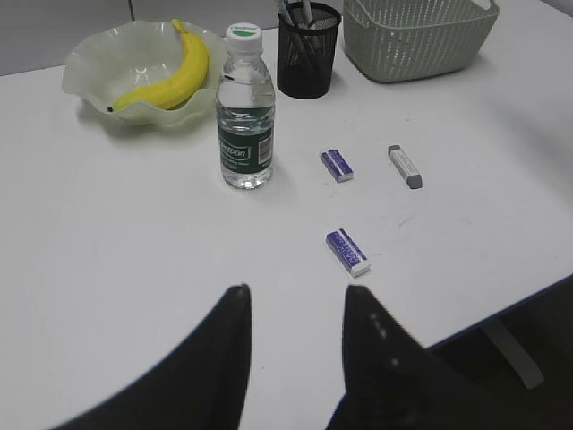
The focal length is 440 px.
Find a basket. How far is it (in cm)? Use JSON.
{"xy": [398, 40], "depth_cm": 58.3}
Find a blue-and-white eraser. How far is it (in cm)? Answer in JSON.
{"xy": [338, 241], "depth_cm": 43.2}
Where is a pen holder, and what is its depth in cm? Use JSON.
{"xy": [305, 48], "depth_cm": 55.9}
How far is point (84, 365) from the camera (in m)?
0.348
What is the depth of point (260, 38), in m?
0.384
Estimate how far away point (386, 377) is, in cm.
7.7
